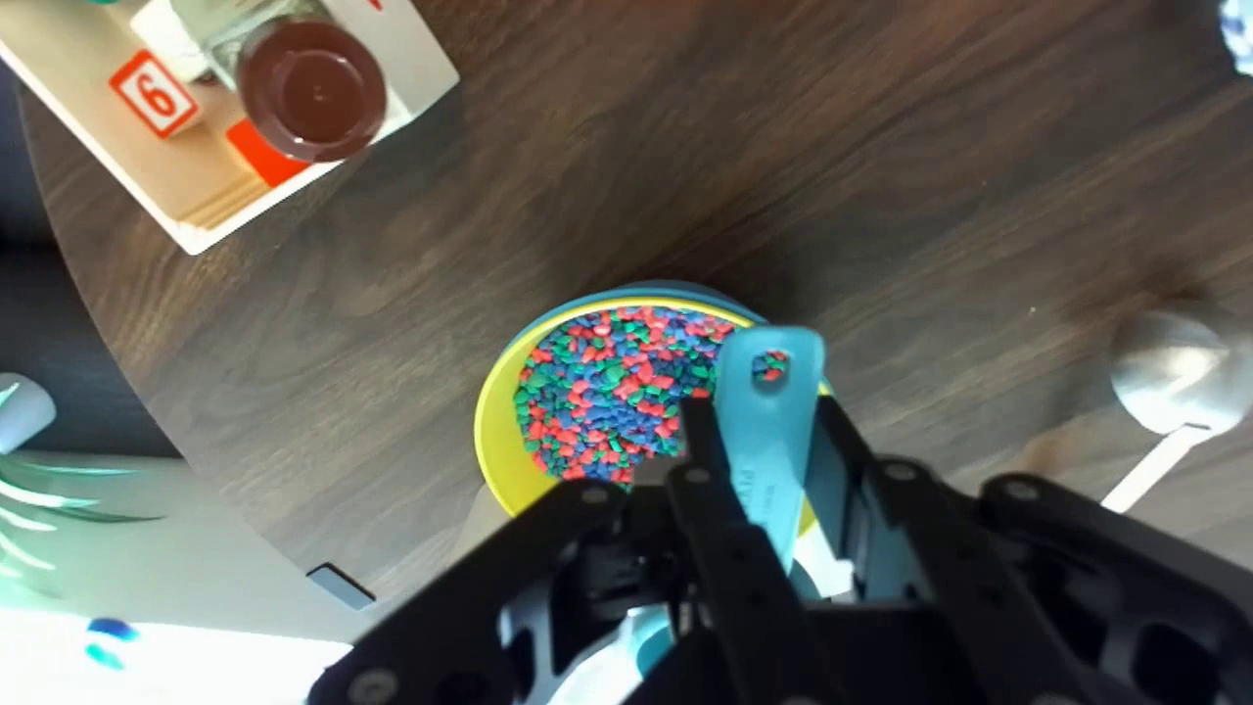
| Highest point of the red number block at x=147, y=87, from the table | 38 millimetres |
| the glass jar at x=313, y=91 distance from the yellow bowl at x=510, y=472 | 205 millimetres |
